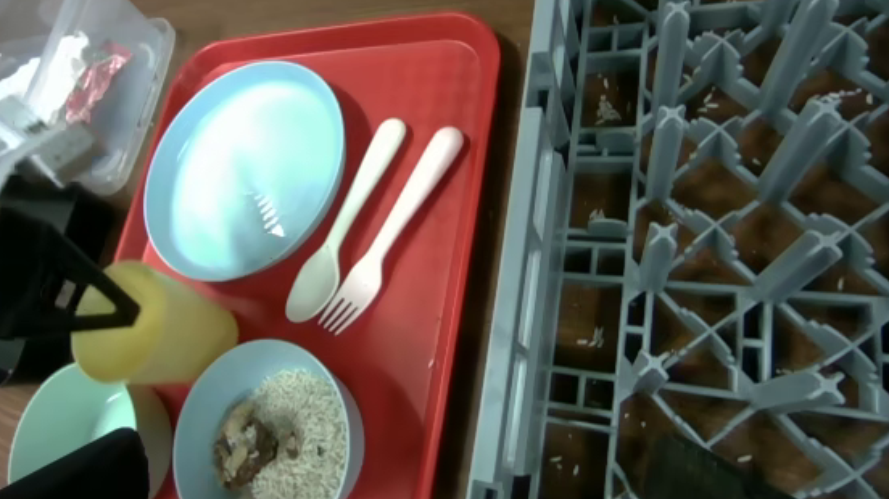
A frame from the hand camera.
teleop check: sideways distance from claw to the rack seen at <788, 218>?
19.8 centimetres right
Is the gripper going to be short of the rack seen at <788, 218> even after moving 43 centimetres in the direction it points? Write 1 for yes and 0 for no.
0
